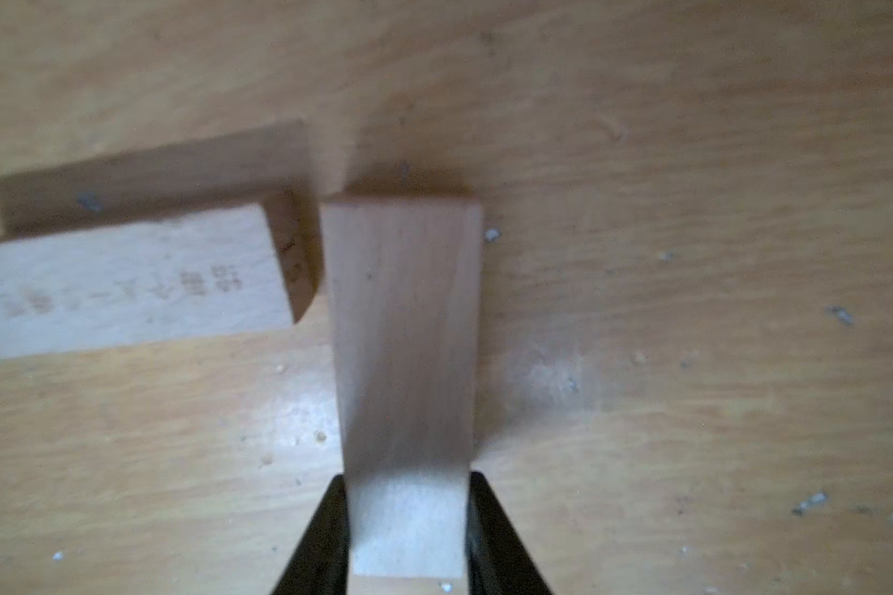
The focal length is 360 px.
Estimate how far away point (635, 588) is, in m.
0.112
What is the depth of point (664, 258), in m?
0.076
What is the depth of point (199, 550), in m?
0.123
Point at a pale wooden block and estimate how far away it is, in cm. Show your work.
Pixel: (207, 272)
Endpoints: (114, 224), (135, 343)
Apparent span = √((135 − 114)² + (343 − 224)²) = 121 px
Real span ≈ 2.4 cm
Distance = focal length × real span / apparent span = 360 × 2.4 / 121 = 7.1 cm
